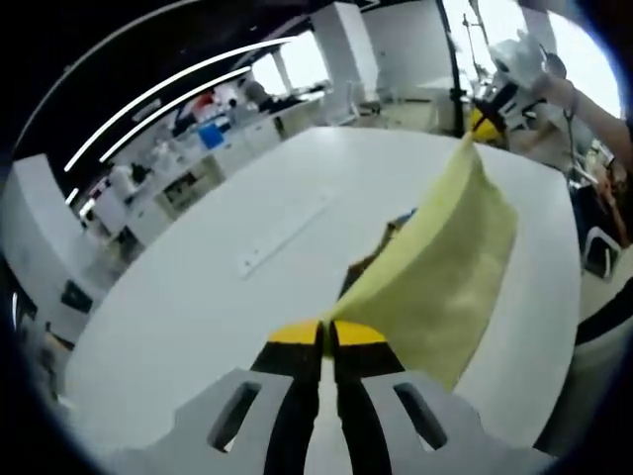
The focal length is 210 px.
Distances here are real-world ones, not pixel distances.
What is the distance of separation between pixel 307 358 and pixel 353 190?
0.45 metres

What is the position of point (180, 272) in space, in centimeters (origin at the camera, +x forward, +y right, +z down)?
(46.3, -38.8, 10.5)

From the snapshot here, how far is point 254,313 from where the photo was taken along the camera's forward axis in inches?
12.59

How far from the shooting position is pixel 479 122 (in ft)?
0.72

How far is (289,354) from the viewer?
7.6 cm

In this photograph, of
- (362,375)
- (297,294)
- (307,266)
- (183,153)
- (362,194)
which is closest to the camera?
(362,375)

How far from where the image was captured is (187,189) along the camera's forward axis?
359.4 cm

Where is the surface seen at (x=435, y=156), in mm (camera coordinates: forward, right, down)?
(507, 313, -216)

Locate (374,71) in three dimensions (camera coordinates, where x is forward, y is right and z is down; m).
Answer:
(3.264, 1.009, -3.285)

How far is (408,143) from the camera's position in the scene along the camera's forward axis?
602mm

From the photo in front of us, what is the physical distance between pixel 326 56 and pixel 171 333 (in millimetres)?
4846

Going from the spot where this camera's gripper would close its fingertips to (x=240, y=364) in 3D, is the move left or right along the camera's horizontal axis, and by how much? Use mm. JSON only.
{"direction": "left", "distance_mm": 124}

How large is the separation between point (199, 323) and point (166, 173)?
6.415 ft

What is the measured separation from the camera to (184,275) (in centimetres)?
45.0

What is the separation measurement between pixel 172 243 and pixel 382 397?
30.47 inches

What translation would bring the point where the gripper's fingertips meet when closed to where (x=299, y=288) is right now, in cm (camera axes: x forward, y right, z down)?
(21.0, -3.9, 3.9)

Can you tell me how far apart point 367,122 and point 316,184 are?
322.3 cm

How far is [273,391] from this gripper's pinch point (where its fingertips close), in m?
0.07

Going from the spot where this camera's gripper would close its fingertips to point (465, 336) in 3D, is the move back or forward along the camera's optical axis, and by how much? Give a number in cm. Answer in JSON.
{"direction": "forward", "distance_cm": 5.3}

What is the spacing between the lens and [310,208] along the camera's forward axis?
488mm

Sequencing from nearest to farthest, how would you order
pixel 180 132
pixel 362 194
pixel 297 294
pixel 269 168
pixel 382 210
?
1. pixel 297 294
2. pixel 382 210
3. pixel 362 194
4. pixel 269 168
5. pixel 180 132

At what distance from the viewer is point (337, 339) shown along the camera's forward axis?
9.1cm

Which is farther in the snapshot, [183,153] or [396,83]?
[396,83]

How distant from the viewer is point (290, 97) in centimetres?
226.5

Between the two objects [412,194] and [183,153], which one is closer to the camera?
[412,194]

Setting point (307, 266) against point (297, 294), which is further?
point (307, 266)

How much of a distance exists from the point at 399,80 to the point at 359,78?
3.250ft
